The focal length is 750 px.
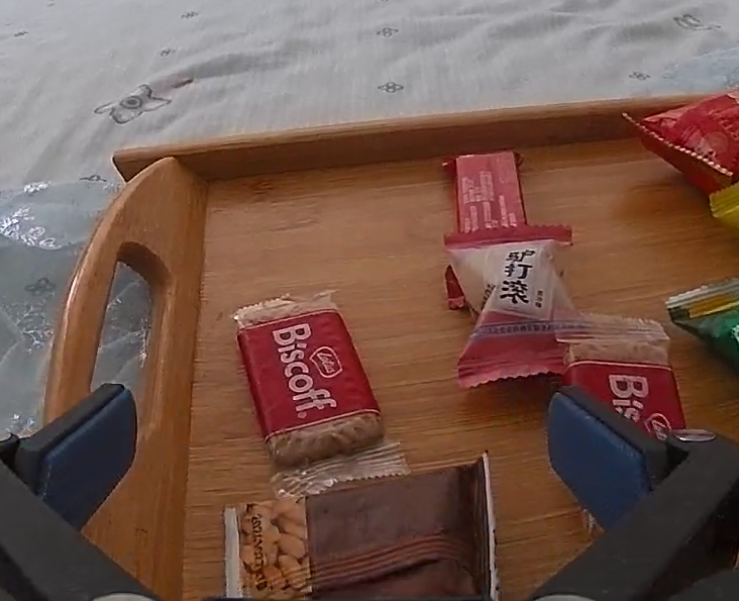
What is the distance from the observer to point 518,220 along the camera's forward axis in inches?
10.74

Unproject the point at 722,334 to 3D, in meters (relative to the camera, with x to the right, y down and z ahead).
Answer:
(0.111, 0.013, 0.220)

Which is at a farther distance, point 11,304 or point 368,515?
point 11,304

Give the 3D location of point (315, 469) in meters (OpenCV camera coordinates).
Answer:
(-0.015, 0.048, 0.213)

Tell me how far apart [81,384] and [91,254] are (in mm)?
57

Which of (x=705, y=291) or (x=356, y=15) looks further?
(x=356, y=15)

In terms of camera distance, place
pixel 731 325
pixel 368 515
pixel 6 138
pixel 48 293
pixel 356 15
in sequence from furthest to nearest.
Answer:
pixel 356 15 > pixel 6 138 > pixel 48 293 > pixel 731 325 > pixel 368 515

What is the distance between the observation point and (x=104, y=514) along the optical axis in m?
0.180

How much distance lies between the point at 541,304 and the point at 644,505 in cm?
14.8

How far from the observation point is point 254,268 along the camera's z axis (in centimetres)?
28.6

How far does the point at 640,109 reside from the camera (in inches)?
13.24

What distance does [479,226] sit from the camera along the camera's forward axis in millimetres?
274

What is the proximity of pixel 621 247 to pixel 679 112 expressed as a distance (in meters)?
0.074

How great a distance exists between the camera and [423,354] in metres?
0.247

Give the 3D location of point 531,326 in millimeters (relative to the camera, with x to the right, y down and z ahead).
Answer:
(49, 8, 224)

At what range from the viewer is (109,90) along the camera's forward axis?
450 mm

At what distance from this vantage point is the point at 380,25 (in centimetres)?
49.2

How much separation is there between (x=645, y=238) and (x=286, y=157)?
159 millimetres

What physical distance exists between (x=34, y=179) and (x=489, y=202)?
0.232 metres

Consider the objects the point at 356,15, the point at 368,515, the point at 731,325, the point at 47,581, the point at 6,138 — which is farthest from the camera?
the point at 356,15

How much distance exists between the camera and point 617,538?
76 mm

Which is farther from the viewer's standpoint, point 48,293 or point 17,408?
point 48,293

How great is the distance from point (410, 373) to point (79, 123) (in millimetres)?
279
